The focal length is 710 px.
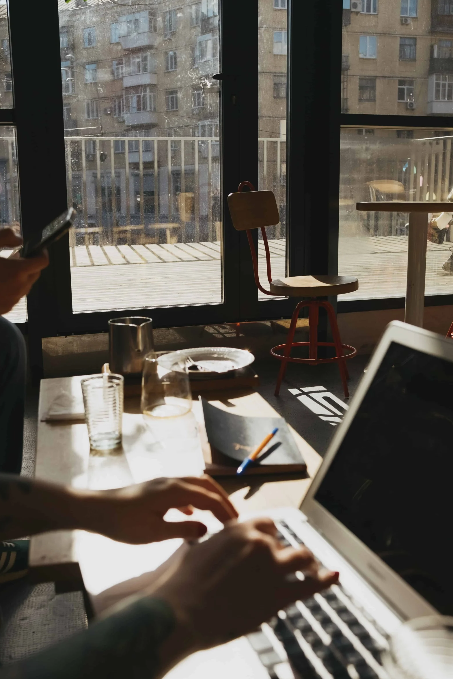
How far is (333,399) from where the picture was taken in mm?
3330

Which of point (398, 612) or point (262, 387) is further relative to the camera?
point (262, 387)

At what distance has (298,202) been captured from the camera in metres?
3.88

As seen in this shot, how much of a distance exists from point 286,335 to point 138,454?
9.40 ft

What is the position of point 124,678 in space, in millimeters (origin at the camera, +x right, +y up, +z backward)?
(-73, -243, -507)

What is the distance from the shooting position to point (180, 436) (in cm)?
116

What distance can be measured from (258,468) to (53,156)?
2.76 meters

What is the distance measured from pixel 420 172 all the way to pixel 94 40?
194cm

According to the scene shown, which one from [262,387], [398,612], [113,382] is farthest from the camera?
[262,387]

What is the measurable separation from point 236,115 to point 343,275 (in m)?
1.04

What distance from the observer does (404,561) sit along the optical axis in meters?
0.63

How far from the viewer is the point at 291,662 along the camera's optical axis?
56 centimetres

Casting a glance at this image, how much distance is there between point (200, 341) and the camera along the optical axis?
3825mm

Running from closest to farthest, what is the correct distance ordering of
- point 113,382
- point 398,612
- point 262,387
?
point 398,612 < point 113,382 < point 262,387

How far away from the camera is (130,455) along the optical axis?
3.73 feet

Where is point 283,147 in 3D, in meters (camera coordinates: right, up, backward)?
(0.31, 1.03, -3.84)

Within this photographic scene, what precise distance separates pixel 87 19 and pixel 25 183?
86 centimetres

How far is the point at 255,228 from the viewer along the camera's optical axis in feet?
11.4

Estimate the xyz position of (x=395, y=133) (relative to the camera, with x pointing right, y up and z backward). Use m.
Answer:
(0.95, 1.16, -4.03)

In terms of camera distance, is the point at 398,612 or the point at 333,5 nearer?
the point at 398,612

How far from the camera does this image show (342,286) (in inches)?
129

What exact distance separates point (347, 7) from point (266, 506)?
351 centimetres

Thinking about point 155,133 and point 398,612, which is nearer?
point 398,612
